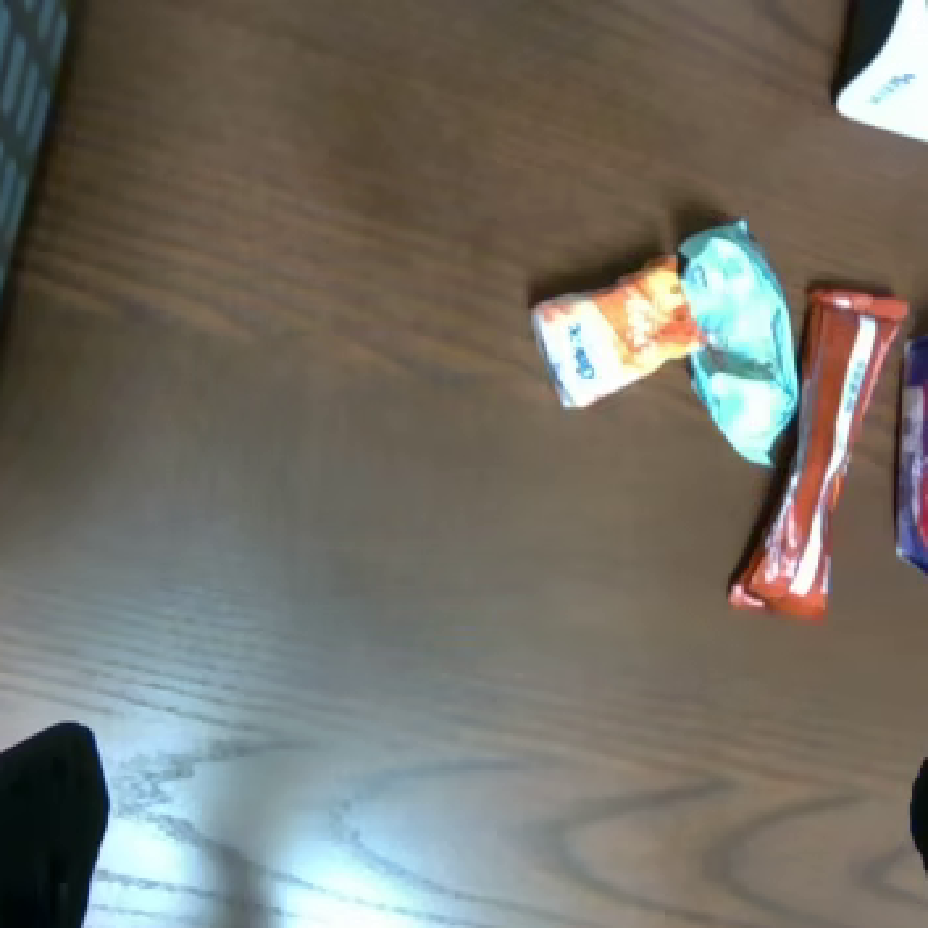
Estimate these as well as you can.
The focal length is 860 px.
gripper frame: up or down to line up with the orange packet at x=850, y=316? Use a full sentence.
In the tool frame, pointing straight at the orange packet at x=850, y=316 requires the gripper to move down.
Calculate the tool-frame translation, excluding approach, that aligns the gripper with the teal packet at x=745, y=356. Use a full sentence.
To line the gripper up with the teal packet at x=745, y=356 in its own frame, it should move 11.7 centimeters right and 5.7 centimeters down.
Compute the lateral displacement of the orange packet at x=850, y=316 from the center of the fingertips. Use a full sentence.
Centering the tool tip on the orange packet at x=850, y=316 calls for a sideways translation of 18.3 centimeters right.
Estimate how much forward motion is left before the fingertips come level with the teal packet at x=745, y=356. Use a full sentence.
In the pointing direction, the distance still to close between the jaws and the teal packet at x=745, y=356 is 32.4 centimeters.
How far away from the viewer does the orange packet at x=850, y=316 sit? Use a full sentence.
The orange packet at x=850, y=316 appears at a camera distance of 44.7 centimeters.
